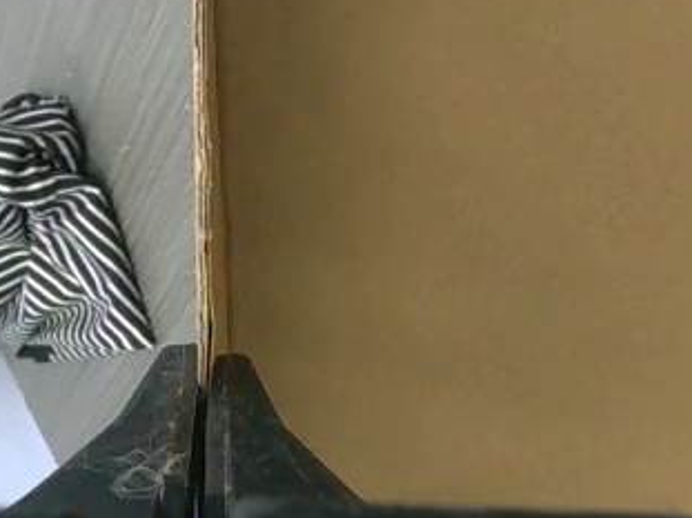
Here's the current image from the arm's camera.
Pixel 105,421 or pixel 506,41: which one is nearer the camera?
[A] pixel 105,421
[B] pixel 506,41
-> B
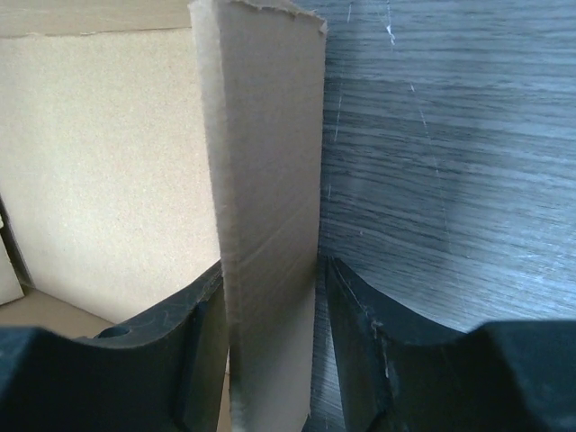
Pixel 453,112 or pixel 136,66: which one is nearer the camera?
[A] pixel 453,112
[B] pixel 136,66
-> A
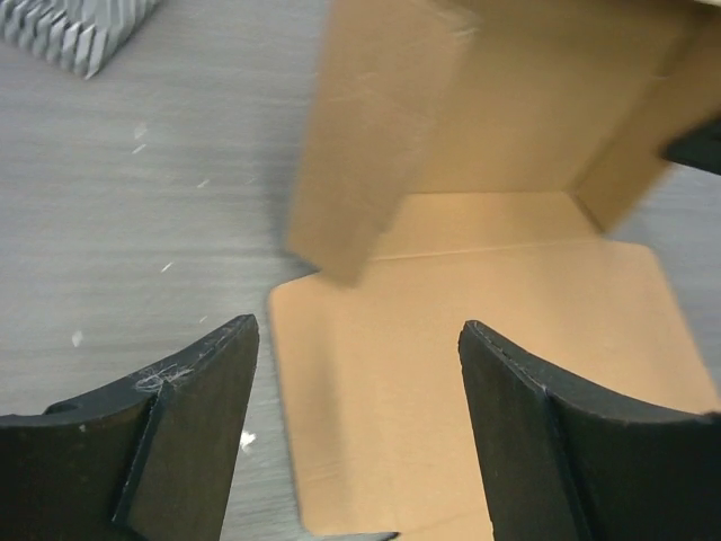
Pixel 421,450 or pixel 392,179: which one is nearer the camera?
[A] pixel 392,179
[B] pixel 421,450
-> A
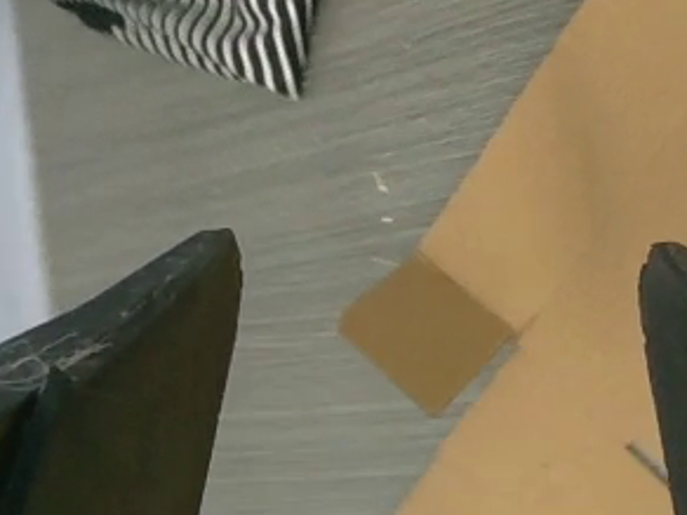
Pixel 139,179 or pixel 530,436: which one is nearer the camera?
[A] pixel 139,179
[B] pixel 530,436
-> B
